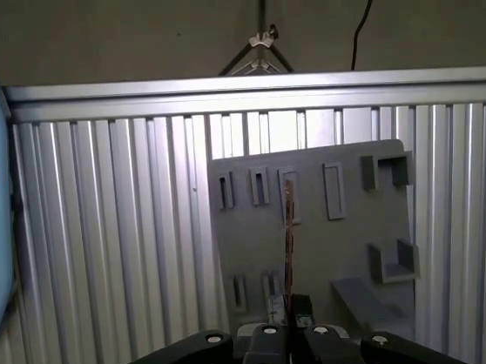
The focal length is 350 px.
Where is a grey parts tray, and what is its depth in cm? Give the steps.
Location: (355, 252)
Opposite edges: (218, 248), (410, 238)
Size in the image = √((410 - 218)² + (248 - 238)²) = 192 px
Real size ≈ 20.7 cm
Depth = focal length × real size / size in the image = 350 × 20.7 / 192 = 37.7 cm
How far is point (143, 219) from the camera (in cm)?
36.8
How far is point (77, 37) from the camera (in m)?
1.045
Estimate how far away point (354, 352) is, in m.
0.102
